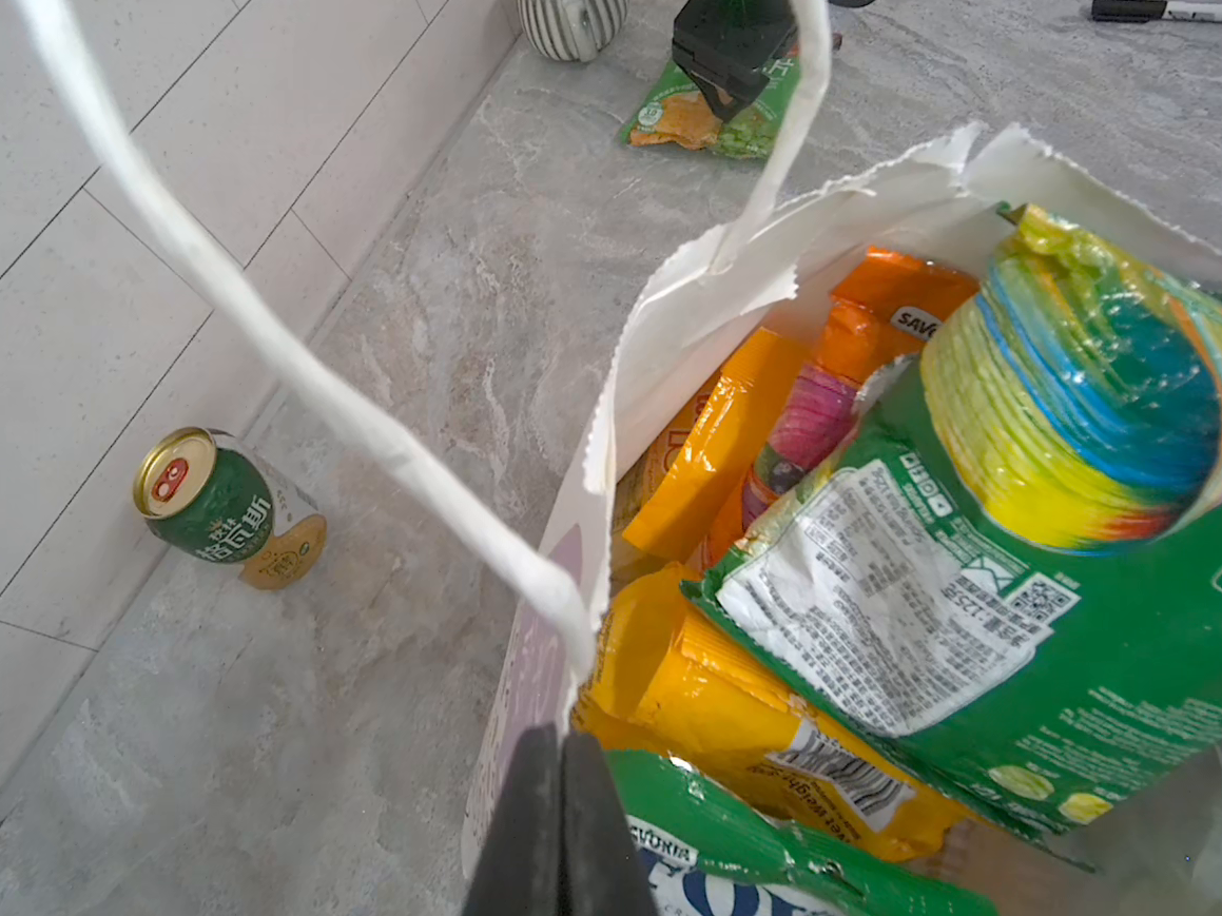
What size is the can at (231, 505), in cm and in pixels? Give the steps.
True size ≈ 12.0 cm
Opposite edges: (144, 462), (321, 550)
Size in the image = √((321 - 144)² + (550 - 462)²) = 198 px
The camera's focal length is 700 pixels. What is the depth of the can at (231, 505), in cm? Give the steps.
Distance = focal length · true size / size in the image = 700 · 12.0 / 198 = 42.4 cm
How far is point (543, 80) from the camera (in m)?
0.678
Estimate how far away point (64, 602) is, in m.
0.502
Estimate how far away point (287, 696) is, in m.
0.443
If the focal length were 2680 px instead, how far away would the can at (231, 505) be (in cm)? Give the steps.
Distance = focal length · true size / size in the image = 2680 · 12.0 / 198 = 162.4 cm
